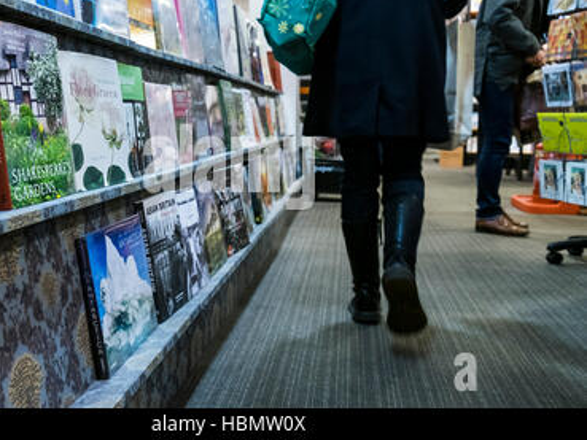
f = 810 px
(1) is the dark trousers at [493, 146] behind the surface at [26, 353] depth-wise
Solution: Yes
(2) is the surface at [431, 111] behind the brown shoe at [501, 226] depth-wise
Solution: No
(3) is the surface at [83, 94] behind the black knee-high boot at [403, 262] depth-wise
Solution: No
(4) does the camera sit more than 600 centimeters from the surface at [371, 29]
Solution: No
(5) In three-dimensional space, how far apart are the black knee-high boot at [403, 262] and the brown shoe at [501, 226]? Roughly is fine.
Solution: Approximately 202 centimeters
